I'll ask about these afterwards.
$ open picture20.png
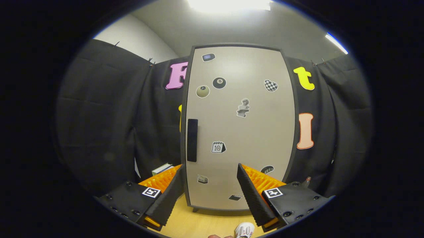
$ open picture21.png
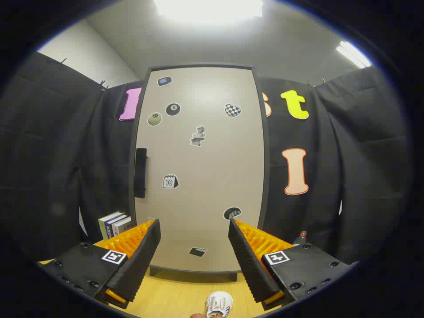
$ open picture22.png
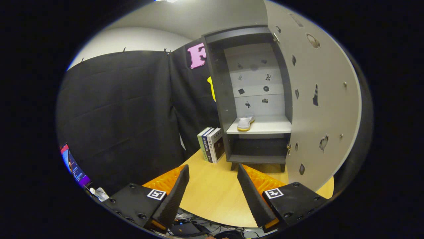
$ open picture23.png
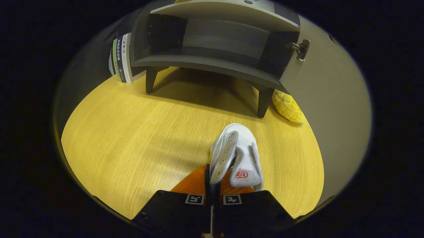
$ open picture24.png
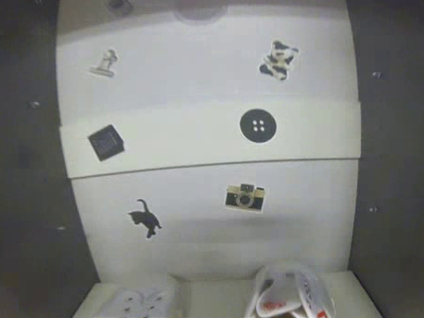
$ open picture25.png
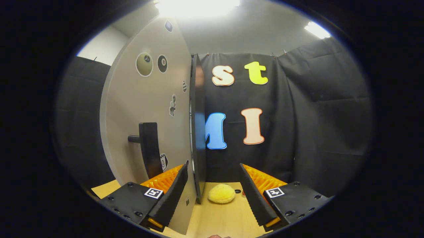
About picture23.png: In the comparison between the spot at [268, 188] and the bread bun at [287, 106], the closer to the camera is the spot at [268, 188].
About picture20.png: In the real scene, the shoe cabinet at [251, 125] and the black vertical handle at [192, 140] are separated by 18.0 centimetres, point to point.
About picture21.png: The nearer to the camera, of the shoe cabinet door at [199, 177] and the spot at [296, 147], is the shoe cabinet door at [199, 177].
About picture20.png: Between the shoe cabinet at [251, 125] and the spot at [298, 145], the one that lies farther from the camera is the spot at [298, 145].
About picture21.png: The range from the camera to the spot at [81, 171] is 74.4 centimetres.
